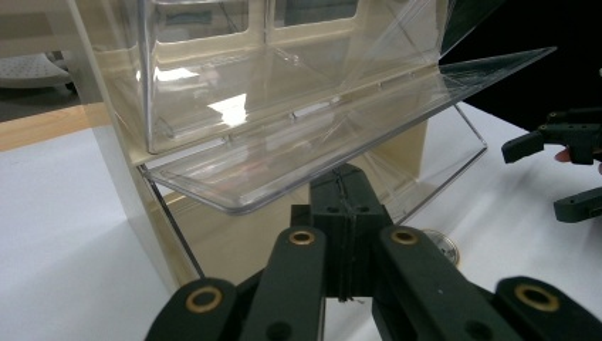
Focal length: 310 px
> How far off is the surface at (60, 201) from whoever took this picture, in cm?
27.2 cm.
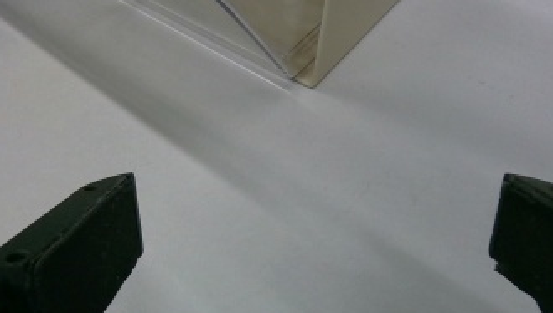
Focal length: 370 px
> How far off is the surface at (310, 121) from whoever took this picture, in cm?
16.6 cm.
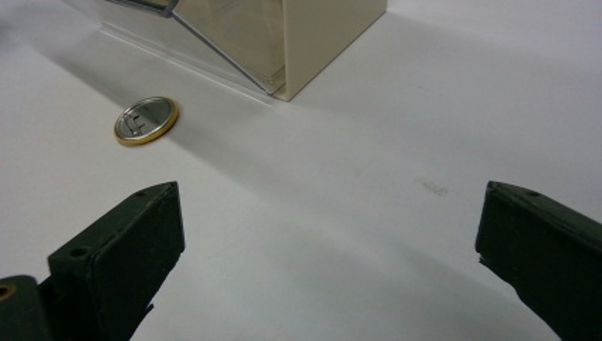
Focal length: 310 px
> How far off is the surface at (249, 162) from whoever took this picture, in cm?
16.9 cm.
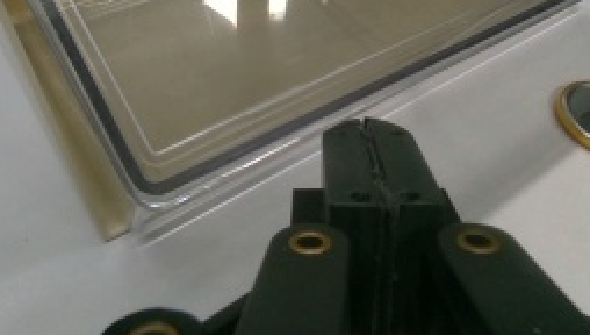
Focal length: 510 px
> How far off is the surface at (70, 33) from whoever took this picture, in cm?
8.7 cm.
